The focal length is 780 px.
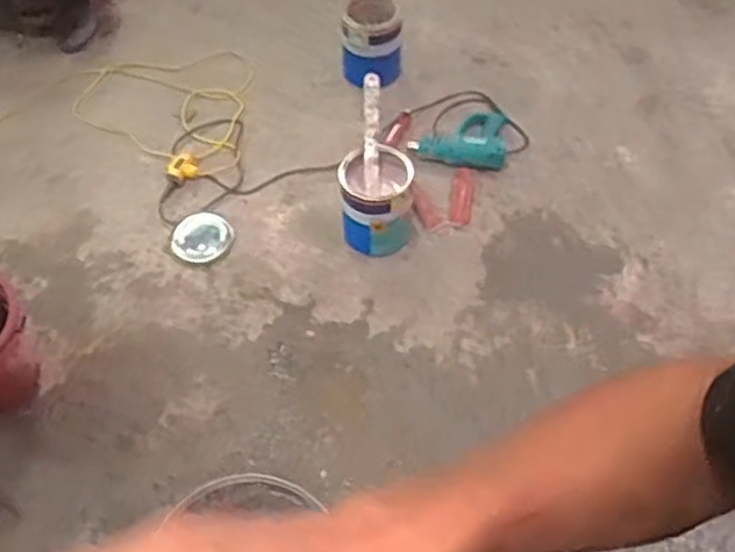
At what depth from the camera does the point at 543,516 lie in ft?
1.130

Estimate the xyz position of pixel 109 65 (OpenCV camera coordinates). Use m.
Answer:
(-0.734, -0.600, 2.172)

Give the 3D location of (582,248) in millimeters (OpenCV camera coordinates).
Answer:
(507, -66, 1869)

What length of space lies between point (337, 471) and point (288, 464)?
0.101 metres

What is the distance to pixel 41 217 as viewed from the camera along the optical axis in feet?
6.133

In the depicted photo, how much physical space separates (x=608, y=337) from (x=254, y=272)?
80.1 centimetres

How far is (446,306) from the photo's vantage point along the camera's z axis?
69.62 inches

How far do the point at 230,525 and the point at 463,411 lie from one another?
1.311 meters

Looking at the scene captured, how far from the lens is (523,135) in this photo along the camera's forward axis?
2052mm

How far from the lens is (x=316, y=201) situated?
189.1cm

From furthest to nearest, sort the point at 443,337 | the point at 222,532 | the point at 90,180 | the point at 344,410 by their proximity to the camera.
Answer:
the point at 90,180, the point at 443,337, the point at 344,410, the point at 222,532

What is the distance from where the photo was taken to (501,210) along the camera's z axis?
6.283 feet

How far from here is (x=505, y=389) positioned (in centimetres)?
160.5

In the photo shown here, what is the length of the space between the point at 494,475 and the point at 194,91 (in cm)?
182.8

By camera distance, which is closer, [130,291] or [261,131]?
[130,291]

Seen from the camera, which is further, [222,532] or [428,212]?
[428,212]

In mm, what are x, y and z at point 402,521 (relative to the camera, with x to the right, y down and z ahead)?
(14, 99, 316)

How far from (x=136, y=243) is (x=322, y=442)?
665 mm

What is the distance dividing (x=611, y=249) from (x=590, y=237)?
0.055 m

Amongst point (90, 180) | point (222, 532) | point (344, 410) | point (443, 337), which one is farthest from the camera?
point (90, 180)

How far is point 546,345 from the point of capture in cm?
166.8

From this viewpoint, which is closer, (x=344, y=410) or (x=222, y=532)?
(x=222, y=532)

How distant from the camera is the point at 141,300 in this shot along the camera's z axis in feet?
5.593
